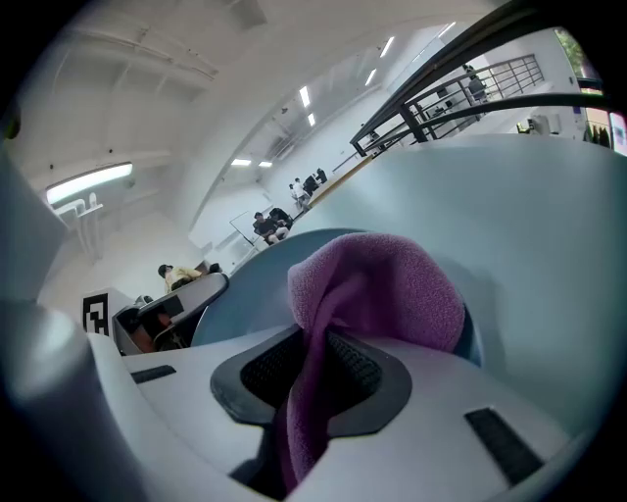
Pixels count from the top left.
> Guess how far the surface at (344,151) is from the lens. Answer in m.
The depth is 5.559m.
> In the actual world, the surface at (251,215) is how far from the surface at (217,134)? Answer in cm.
That's roughly 321.0cm.
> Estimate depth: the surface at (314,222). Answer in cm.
69.5cm, roughly.
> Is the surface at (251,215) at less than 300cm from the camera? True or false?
False
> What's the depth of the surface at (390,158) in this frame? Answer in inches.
Around 24.1in.
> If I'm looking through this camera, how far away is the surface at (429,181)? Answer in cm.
Somewhere near 25.2cm.
